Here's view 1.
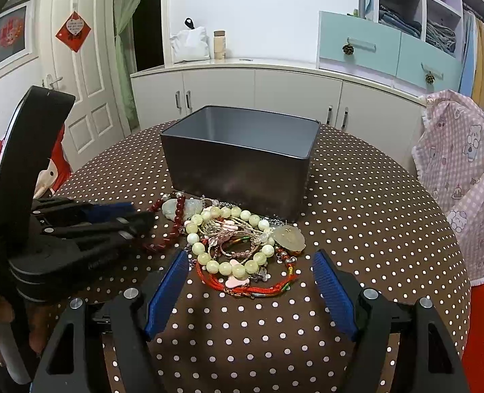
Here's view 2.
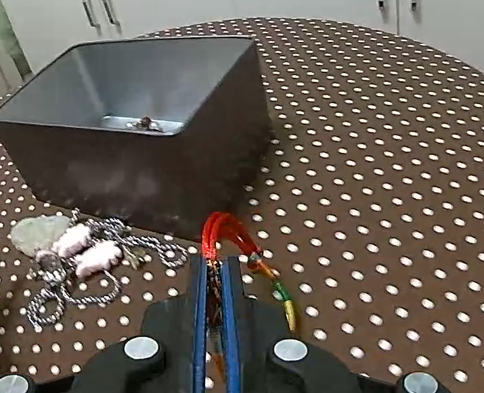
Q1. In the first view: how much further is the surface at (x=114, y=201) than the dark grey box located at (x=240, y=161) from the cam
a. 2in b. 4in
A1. a

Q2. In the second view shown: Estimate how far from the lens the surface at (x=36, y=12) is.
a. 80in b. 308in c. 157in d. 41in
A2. d

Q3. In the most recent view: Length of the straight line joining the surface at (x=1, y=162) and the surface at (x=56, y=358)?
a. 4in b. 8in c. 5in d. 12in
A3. b

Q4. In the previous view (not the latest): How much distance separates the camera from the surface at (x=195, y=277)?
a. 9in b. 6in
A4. b

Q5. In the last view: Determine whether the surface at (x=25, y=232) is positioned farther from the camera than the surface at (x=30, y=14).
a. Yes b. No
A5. b

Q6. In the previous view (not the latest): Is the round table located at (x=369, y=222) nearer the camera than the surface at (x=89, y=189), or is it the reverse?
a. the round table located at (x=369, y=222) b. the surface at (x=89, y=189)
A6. a

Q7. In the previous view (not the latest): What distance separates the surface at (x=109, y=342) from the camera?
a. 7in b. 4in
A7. b

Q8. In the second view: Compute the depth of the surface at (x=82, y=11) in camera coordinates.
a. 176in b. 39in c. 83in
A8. b

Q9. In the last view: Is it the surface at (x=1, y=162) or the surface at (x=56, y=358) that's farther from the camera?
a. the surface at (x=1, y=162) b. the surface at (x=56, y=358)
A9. a

